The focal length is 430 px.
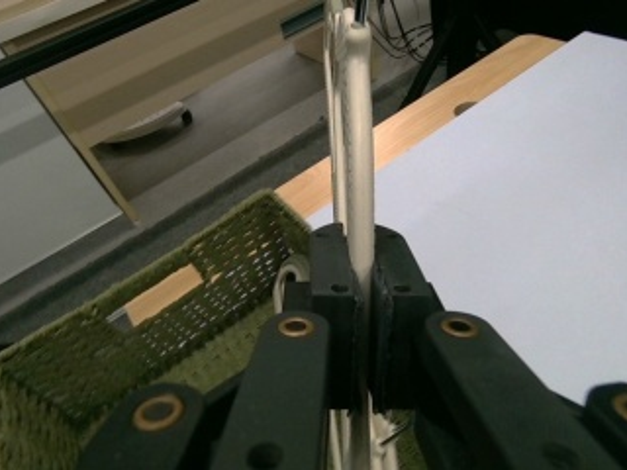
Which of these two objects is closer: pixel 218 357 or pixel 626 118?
pixel 218 357

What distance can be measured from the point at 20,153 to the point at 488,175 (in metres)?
1.244

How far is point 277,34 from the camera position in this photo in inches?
58.77

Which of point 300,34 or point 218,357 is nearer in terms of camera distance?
point 218,357

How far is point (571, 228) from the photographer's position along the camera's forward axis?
1.424 feet

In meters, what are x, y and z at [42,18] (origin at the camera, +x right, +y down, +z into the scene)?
(-0.680, -0.543, 1.052)

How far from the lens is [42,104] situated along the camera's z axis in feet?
3.784

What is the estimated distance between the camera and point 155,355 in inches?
15.58

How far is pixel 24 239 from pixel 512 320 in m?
1.427

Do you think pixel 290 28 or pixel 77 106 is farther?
pixel 290 28

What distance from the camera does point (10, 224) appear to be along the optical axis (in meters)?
1.262

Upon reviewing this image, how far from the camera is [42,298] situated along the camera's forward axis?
135.6 cm

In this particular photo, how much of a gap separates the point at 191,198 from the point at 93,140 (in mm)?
373

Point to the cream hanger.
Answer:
[355,118]

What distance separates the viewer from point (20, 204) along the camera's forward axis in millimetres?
1252

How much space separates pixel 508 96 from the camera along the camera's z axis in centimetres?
60.1

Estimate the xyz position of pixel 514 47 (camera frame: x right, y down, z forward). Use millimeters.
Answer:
(341, -318, 719)

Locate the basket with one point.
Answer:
(138, 324)

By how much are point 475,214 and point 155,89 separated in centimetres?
120.0
